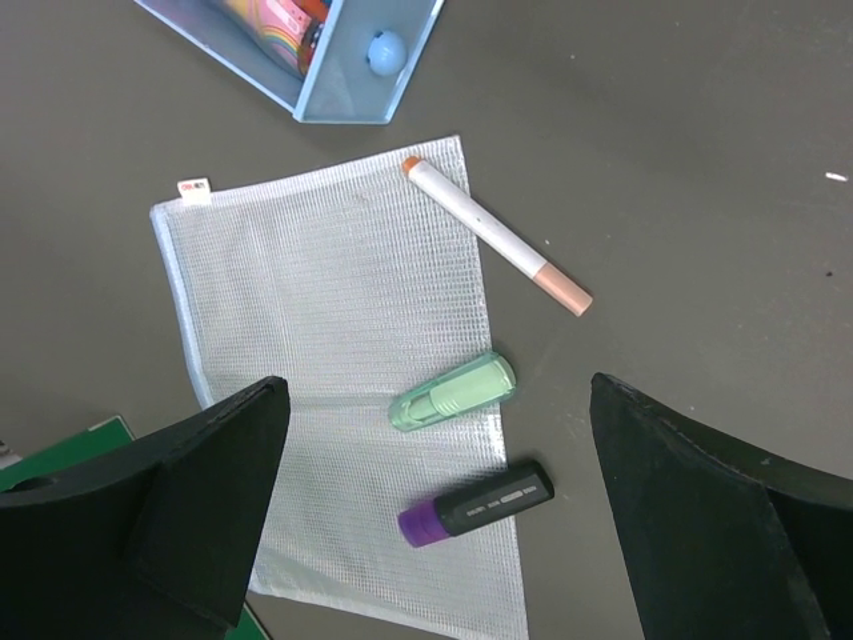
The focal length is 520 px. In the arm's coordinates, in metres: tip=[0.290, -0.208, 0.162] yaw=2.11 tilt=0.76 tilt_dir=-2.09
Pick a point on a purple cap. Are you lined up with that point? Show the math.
Purple cap: at (419, 523)
Spot straight below the gripper: (556, 301)
Offset right in the picture ~ -0.078 m
Offset up in the picture ~ -0.148 m
Picture right, in the arm's axes = (cos(yaw), sin(yaw)) = (cos(2.11), sin(2.11)) = (-0.513, 0.858)
Picture up, in the arm's axes = (-sin(yaw), cos(yaw)) = (-0.858, -0.513)
Move = offset right * picture right + offset up * picture up = -0.078 * (-0.513, 0.858) + (-0.148) * (-0.858, -0.513) = (0.167, 0.009) m
Target = tip + move = (0.290, -0.208) + (0.167, 0.009) = (0.457, -0.199) m
Distance to move = sqrt(0.167**2 + 0.009**2) = 0.167 m
Lined up (within 0.02 m)? 0.167 >= 0.02, so no
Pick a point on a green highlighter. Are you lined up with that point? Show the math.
Green highlighter: at (481, 383)
Spot straight below the gripper: (556, 301)
Offset right in the picture ~ -0.036 m
Offset up in the picture ~ -0.047 m
Picture right, in the arm's axes = (cos(yaw), sin(yaw)) = (cos(2.11), sin(2.11)) = (-0.513, 0.858)
Picture up, in the arm's axes = (-sin(yaw), cos(yaw)) = (-0.858, -0.513)
Move = offset right * picture right + offset up * picture up = -0.036 * (-0.513, 0.858) + (-0.047) * (-0.858, -0.513) = (0.059, -0.007) m
Target = tip + move = (0.290, -0.208) + (0.059, -0.007) = (0.349, -0.215) m
Distance to move = sqrt(0.059**2 + (-0.007)**2) = 0.059 m
Lined up (within 0.02 m)? 0.059 >= 0.02, so no
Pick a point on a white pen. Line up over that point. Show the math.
White pen: at (431, 180)
Spot straight below the gripper: (556, 301)
Offset right in the picture ~ -0.066 m
Offset up in the picture ~ 0.063 m
Picture right, in the arm's axes = (cos(yaw), sin(yaw)) = (cos(2.11), sin(2.11)) = (-0.513, 0.858)
Picture up, in the arm's axes = (-sin(yaw), cos(yaw)) = (-0.858, -0.513)
Move = offset right * picture right + offset up * picture up = -0.066 * (-0.513, 0.858) + 0.063 * (-0.858, -0.513) = (-0.020, -0.089) m
Target = tip + move = (0.290, -0.208) + (-0.020, -0.089) = (0.270, -0.297) m
Distance to move = sqrt((-0.020)**2 + (-0.089)**2) = 0.091 m
Lined up before the move (within 0.02 m)? 0.091 >= 0.02, so no
